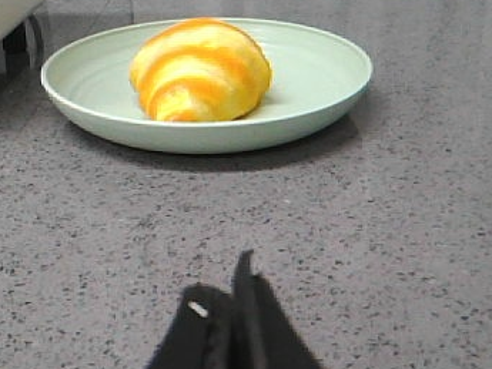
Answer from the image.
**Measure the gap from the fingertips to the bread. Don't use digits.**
twenty-seven centimetres

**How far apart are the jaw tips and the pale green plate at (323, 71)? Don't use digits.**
thirty-five centimetres

